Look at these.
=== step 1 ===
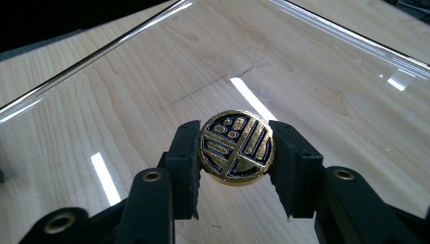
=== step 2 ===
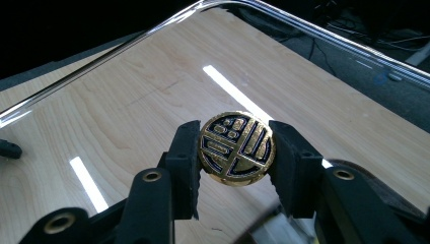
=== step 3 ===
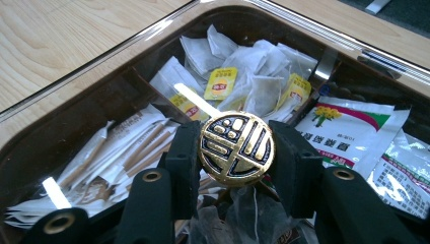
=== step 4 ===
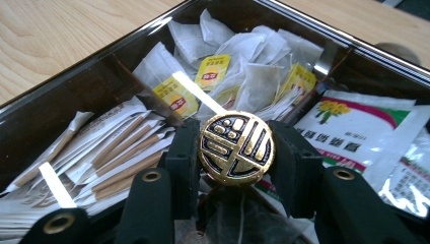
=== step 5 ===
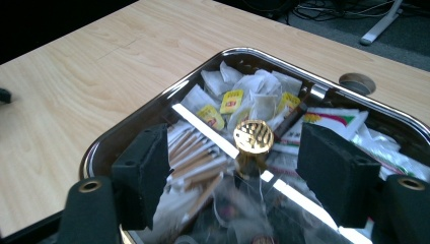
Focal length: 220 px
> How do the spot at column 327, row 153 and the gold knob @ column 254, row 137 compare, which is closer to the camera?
the spot at column 327, row 153
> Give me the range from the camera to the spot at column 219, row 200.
approx. 18.4 cm
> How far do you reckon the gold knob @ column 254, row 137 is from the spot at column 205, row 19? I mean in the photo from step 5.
approx. 38.4 cm
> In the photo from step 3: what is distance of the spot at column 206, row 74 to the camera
approx. 20.2 cm
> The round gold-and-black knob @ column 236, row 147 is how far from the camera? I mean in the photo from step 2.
approx. 8.8 cm
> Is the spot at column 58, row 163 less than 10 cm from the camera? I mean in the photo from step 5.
nope
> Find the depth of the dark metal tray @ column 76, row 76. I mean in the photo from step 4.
approx. 15.3 cm
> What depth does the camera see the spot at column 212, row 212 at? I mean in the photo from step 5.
approx. 18.0 cm
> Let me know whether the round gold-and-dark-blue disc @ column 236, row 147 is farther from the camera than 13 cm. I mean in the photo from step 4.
nope
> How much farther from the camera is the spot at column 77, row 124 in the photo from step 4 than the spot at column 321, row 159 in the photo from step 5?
5.9 cm
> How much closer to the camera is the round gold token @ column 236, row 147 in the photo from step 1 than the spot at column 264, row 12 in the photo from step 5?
160.3 cm
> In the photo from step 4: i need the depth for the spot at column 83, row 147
approx. 14.1 cm
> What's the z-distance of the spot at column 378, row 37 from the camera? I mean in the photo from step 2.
approx. 143.7 cm
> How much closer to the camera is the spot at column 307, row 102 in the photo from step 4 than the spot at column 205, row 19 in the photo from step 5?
32.5 cm
